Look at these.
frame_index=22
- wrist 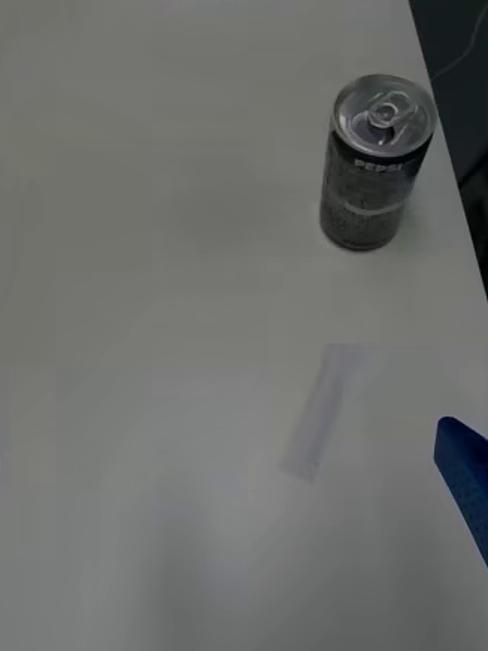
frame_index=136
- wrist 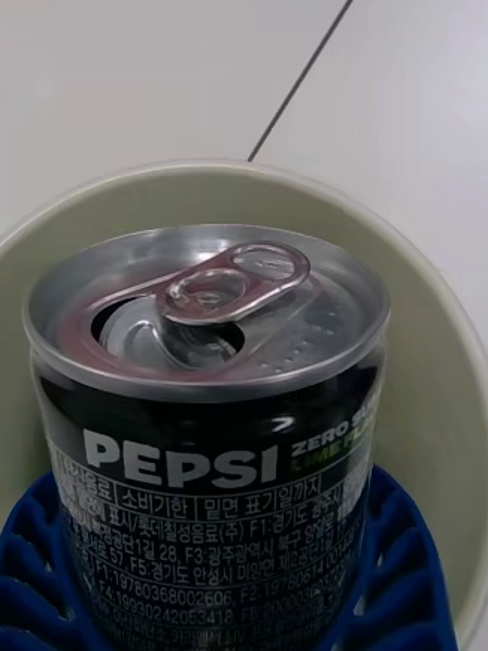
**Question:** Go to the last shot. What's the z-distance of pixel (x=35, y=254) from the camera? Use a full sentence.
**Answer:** The depth of pixel (x=35, y=254) is 23.1 centimeters.

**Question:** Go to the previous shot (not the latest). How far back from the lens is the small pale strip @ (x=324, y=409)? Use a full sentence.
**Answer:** The distance from the camera to the small pale strip @ (x=324, y=409) is 33.9 centimeters.

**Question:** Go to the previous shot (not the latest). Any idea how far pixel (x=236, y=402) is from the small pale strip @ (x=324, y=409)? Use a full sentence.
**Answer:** The small pale strip @ (x=324, y=409) lies at a distance from pixel (x=236, y=402) of about 5.0 centimeters.

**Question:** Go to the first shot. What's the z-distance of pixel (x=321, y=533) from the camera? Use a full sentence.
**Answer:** The estimated depth of pixel (x=321, y=533) from the camera is 31.6 centimeters.

